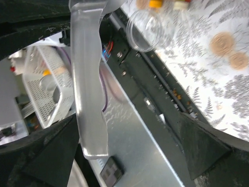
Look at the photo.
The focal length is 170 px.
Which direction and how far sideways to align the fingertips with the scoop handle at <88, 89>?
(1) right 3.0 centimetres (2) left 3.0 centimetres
(2) left 3.0 centimetres
